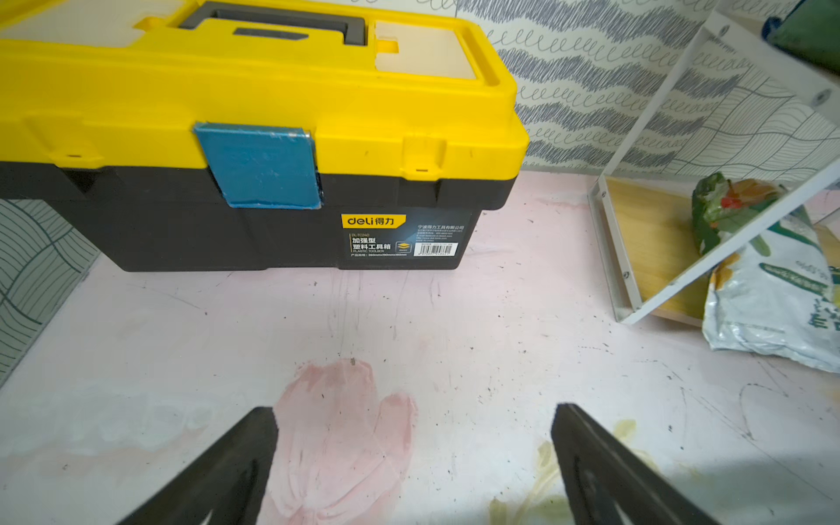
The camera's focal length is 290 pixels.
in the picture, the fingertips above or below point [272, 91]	Below.
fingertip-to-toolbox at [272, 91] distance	0.178 metres.
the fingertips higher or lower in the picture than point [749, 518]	Higher.
